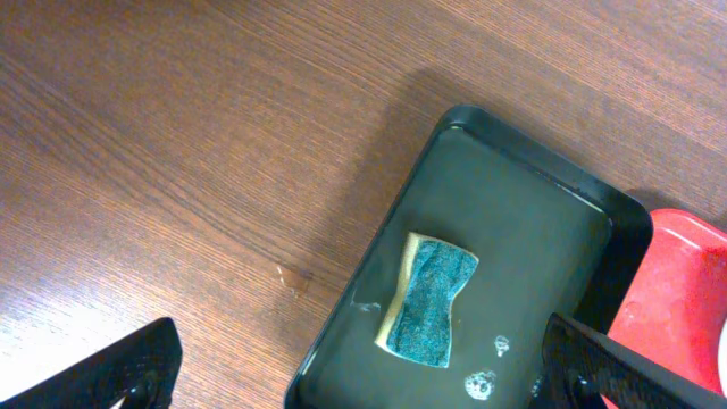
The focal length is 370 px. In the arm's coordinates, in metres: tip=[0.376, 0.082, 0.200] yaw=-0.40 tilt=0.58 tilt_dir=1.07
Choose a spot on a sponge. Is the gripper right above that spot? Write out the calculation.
Sponge: pixel (437, 265)
Where the gripper would land: (347, 278)
Gap right in the picture ≈ 0.067 m
Gap up in the picture ≈ 0.011 m
Picture right, in the arm's axes = (cos(yaw), sin(yaw)) = (cos(-0.40), sin(-0.40)) = (0.921, -0.389)
Picture up, in the arm's axes = (-sin(yaw), cos(yaw)) = (0.389, 0.921)
Move = gap right × picture right + gap up × picture up = 0.067 × (0.921, -0.389) + 0.011 × (0.389, 0.921) = (0.066, -0.016) m
Target = tip + move = (0.376, 0.082) + (0.066, -0.016) = (0.442, 0.066) m
Distance to move = √(0.066² + (-0.016)²) = 0.068 m
Lined up (within 0.02 m)? 0.068 ≥ 0.02, so no
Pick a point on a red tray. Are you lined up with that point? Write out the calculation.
Red tray: pixel (667, 325)
Where the gripper would land: (347, 278)
Gap right in the picture ≈ 0.276 m
Gap up in the picture ≈ -0.041 m
Picture right, in the arm's axes = (cos(yaw), sin(yaw)) = (cos(-0.40), sin(-0.40)) = (0.921, -0.389)
Picture up, in the arm's axes = (-sin(yaw), cos(yaw)) = (0.389, 0.921)
Move = gap right × picture right + gap up × picture up = 0.276 × (0.921, -0.389) + (-0.041) × (0.389, 0.921) = (0.238, -0.145) m
Target = tip + move = (0.376, 0.082) + (0.238, -0.145) = (0.614, -0.063) m
Distance to move = √(0.238² + (-0.145)²) = 0.279 m
Lined up (within 0.02 m)? 0.279 ≥ 0.02, so no
